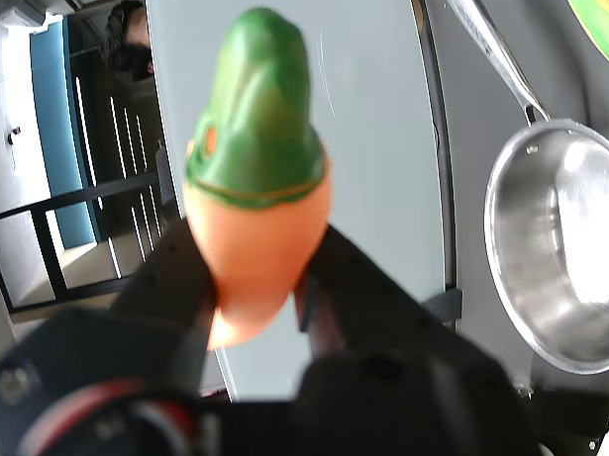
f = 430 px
[INFO] point column 468, row 98 range from camera: 19.5in
[INFO] point column 537, row 34 range from camera: 13.6in
[INFO] point column 439, row 81 range from camera: 21.4in
[INFO] point column 583, row 178 range from camera: 13.5in
[INFO] point column 78, row 159 range from camera: 116.4in
[INFO] point column 36, row 261 range from camera: 118.1in
